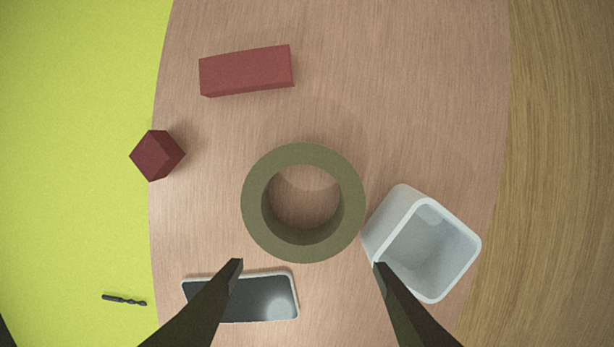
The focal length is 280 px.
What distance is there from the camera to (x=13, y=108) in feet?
0.94

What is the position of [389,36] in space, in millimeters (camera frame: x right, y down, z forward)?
(90, -150, 269)

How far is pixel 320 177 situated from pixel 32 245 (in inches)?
21.09

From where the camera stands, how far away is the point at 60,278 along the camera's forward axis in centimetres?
32.8

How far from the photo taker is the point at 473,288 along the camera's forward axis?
98.5 centimetres

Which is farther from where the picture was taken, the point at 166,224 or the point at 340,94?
the point at 166,224

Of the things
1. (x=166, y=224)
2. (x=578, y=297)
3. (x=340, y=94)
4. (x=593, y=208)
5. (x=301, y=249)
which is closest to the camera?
(x=301, y=249)

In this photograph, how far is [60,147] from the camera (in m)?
0.29

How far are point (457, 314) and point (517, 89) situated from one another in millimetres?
1001

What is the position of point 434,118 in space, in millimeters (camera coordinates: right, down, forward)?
(141, -60, 281)

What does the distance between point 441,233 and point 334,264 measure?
0.430 feet

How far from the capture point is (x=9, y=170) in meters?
0.30

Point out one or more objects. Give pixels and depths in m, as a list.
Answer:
- block (246, 71): 0.249 m
- phone (254, 297): 0.306 m
- bin (420, 243): 0.297 m

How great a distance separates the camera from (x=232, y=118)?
11.24 inches

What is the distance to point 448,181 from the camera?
11.41 inches

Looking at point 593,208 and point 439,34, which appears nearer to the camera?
point 439,34

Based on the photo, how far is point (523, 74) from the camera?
854mm

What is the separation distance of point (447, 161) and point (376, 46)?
150 mm
